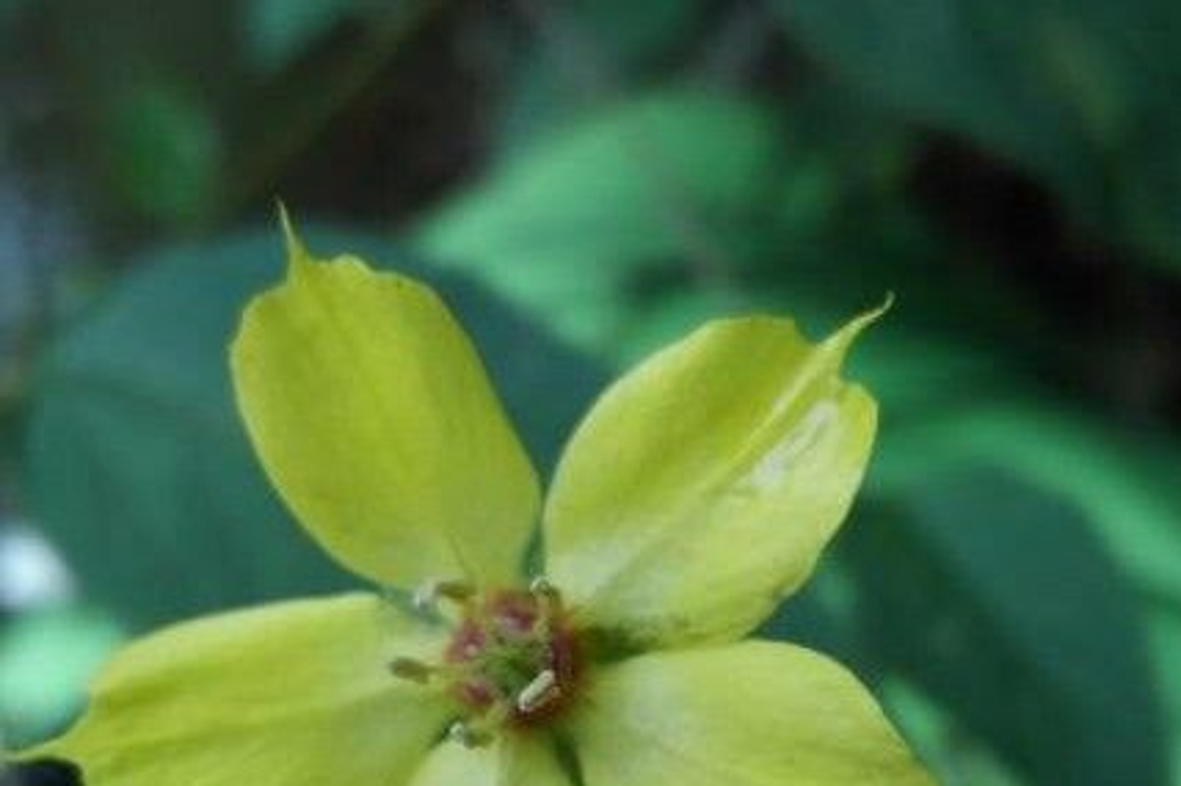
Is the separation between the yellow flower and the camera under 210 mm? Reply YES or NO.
YES

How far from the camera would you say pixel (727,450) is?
82 mm

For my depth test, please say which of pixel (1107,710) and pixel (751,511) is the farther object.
Pixel (1107,710)

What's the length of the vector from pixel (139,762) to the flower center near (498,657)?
9 mm

